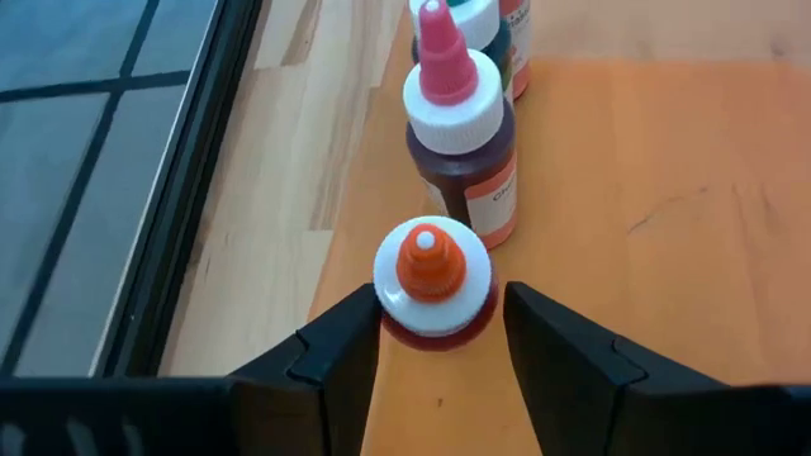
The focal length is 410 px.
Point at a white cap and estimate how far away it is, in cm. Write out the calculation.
Location: (428, 318)
Edge pixels: (374, 276), (491, 276)
Span in pixels = 491 − 374 = 117 px
Physical span ≈ 2.6 cm
Distance = focal length × physical span ÷ span in pixels = 410 × 2.6 ÷ 117 = 9.1 cm
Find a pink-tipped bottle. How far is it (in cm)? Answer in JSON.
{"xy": [460, 133], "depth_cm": 12.0}
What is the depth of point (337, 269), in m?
0.204
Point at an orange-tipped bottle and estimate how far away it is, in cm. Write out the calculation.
Location: (435, 276)
Edge pixels: (378, 296), (492, 269)
Span in pixels = √((492 − 378)² + (296 − 269)²) = 117 px
Physical span ≈ 2.6 cm
Distance = focal length × physical span ÷ span in pixels = 410 × 2.6 ÷ 117 = 9.1 cm
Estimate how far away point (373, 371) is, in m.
0.094
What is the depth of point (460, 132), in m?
0.120
